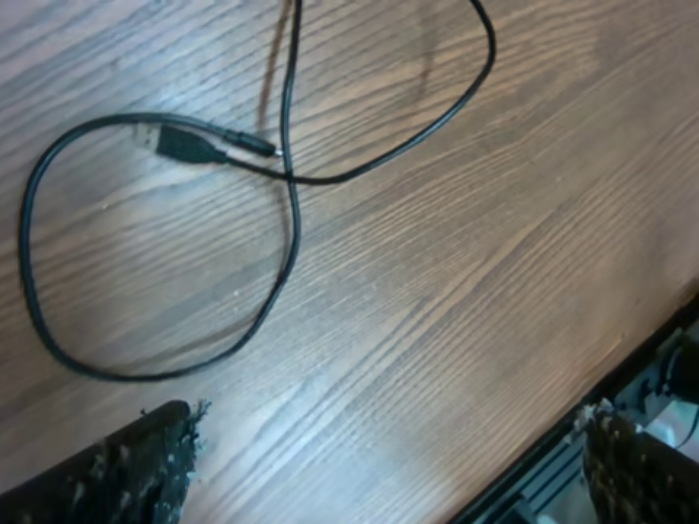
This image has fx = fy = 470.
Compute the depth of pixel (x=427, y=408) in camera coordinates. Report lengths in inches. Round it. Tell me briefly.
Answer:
About 15 inches from the camera.
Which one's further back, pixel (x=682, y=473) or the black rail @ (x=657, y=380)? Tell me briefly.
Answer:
The black rail @ (x=657, y=380).
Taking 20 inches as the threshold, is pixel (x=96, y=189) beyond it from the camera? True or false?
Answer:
False.
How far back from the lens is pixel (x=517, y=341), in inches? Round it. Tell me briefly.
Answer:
It's about 16 inches away.
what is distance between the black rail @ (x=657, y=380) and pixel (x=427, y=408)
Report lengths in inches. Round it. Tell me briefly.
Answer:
Somewhere around 11 inches.
